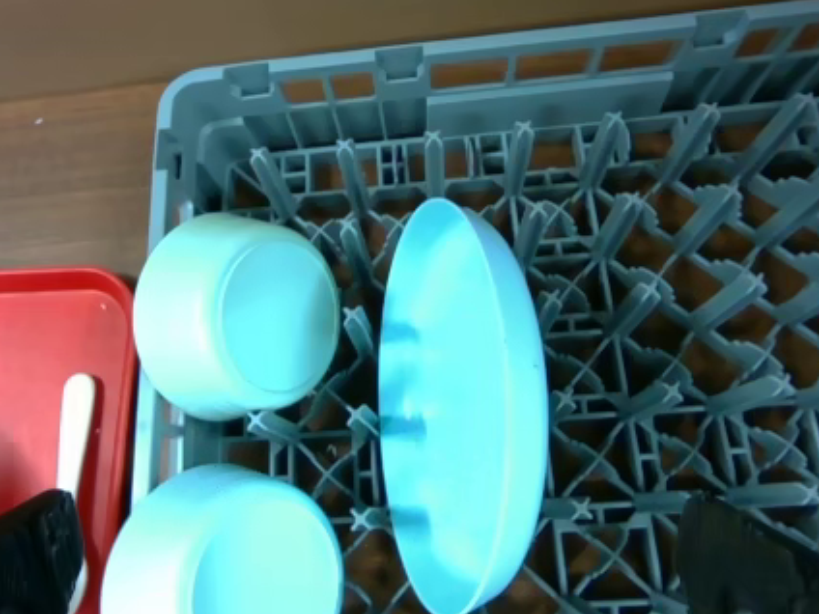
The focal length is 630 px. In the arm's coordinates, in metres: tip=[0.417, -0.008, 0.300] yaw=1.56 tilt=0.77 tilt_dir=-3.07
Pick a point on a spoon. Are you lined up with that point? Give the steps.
Spoon: at (82, 389)
Going straight down, the gripper lands at: (413, 519)
Gap right in the picture ≈ -0.226 m
Gap up in the picture ≈ 0.081 m
Picture right, in the arm's axes = (cos(yaw), sin(yaw)) = (cos(1.56), sin(1.56)) = (0.011, 1.000)
Picture up, in the arm's axes = (-sin(yaw), cos(yaw)) = (-1.000, 0.011)
Move = gap right × picture right + gap up × picture up = -0.226 × (0.011, 1.000) + 0.081 × (-1.000, 0.011) = (-0.083, -0.225) m
New position = tip + move = (0.417, -0.008) + (-0.083, -0.225) = (0.334, -0.233) m
Length of the move = √((-0.083)² + (-0.225)²) = 0.240 m
Lined up (within 0.02 m)? 0.240 ≥ 0.02, so no
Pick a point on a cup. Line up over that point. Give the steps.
Cup: at (236, 292)
Going straight down, the gripper lands at: (413, 519)
Gap right in the picture ≈ -0.084 m
Gap up in the picture ≈ 0.104 m
Picture right, in the arm's axes = (cos(yaw), sin(yaw)) = (cos(1.56), sin(1.56)) = (0.011, 1.000)
Picture up, in the arm's axes = (-sin(yaw), cos(yaw)) = (-1.000, 0.011)
Move = gap right × picture right + gap up × picture up = -0.084 × (0.011, 1.000) + 0.104 × (-1.000, 0.011) = (-0.105, -0.083) m
New position = tip + move = (0.417, -0.008) + (-0.105, -0.083) = (0.312, -0.091) m
Length of the move = √((-0.105)² + (-0.083)²) = 0.134 m
Lined up already (within 0.02 m)? 0.134 ≥ 0.02, so no
